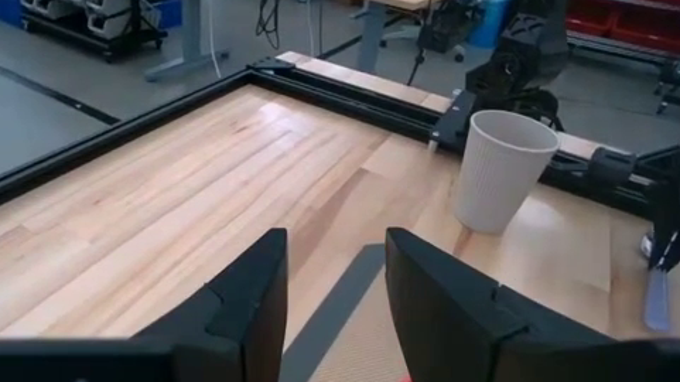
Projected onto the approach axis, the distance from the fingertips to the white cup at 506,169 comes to 12.1 in.
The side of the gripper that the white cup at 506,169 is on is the right.
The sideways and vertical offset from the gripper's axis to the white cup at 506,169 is 7.3 in to the right and 3.4 in down.
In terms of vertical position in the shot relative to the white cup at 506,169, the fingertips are further down.
